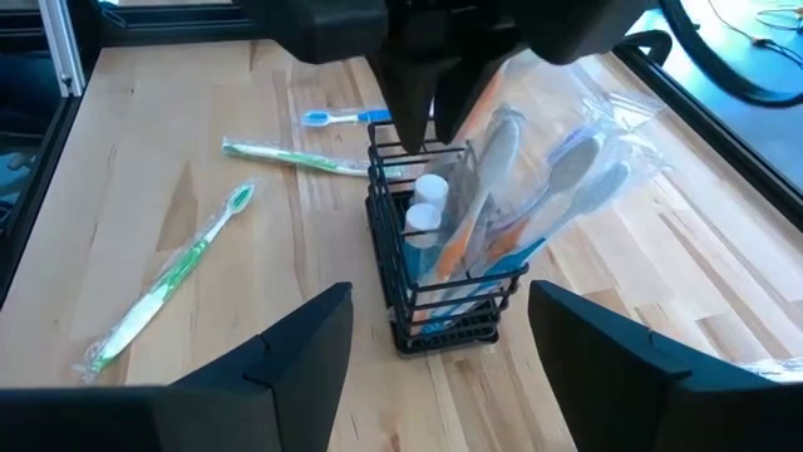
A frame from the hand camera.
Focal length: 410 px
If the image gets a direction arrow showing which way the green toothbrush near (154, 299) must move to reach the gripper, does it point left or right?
right
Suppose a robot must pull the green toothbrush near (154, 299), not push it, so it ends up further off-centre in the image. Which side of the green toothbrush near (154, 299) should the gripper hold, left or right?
left
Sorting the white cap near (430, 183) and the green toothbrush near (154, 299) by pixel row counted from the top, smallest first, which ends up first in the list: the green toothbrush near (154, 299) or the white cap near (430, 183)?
the white cap
